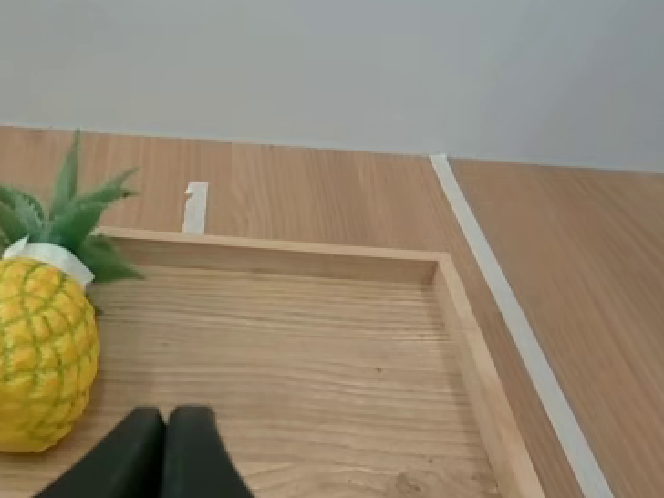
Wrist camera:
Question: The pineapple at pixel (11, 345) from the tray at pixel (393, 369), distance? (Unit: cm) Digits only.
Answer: 16.1

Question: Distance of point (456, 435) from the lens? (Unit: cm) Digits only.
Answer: 28.6

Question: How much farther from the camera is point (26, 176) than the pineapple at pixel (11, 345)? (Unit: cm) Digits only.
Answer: 19.9

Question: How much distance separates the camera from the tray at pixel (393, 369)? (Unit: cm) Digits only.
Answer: 31.0

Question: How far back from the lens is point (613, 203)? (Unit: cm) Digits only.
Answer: 48.7

